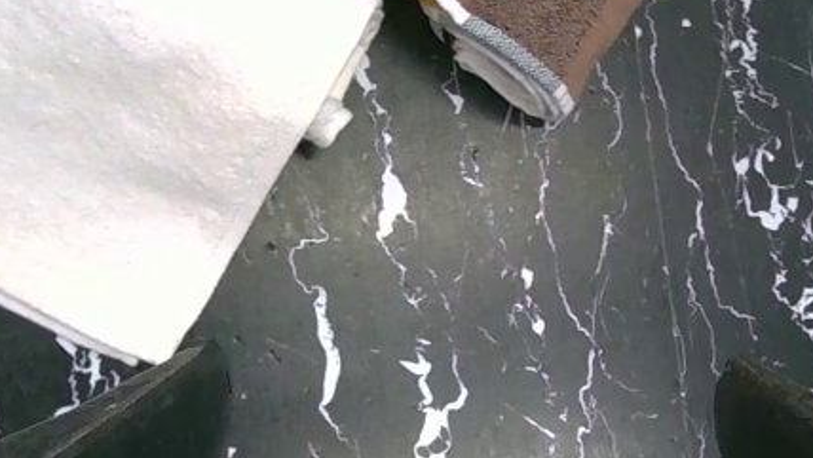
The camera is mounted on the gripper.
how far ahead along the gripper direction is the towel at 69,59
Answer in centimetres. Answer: roughly 15.1 cm
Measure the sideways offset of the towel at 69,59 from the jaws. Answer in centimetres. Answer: left by 14.0 cm
